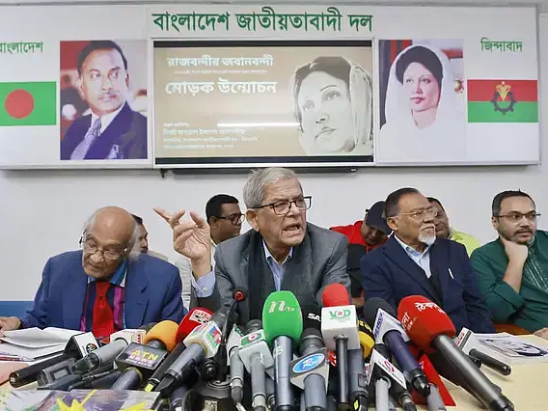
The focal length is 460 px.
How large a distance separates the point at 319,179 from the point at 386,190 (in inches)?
20.8

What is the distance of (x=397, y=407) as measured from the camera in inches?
38.2

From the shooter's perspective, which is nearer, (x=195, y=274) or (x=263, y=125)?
(x=195, y=274)

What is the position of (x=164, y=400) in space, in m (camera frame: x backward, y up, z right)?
(-0.95, -0.40, -0.23)

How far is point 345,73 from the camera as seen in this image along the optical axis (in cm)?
345

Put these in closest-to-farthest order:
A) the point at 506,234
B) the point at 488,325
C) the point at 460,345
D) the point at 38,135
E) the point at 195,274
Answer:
the point at 460,345 < the point at 195,274 < the point at 488,325 < the point at 506,234 < the point at 38,135

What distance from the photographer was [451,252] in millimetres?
2315

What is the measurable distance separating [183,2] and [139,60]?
54 centimetres

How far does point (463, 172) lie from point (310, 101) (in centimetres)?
133

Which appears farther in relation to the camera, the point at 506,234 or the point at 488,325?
the point at 506,234

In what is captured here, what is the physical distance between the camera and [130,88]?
11.1 feet

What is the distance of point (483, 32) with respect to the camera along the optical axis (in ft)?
11.4

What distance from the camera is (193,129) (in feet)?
11.2

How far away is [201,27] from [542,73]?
8.89ft

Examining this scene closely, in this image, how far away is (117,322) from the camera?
194cm

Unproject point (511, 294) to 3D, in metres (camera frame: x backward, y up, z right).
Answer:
(-2.59, -0.51, 1.36)

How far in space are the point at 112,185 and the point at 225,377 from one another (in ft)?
9.02

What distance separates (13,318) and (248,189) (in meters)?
1.13

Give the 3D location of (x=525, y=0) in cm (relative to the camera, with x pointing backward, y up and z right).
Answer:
(-347, 157, 192)

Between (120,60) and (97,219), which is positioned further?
(120,60)

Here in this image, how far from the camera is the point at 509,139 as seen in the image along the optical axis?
347cm

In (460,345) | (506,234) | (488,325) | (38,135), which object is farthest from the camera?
(38,135)

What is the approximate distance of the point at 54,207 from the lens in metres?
3.52
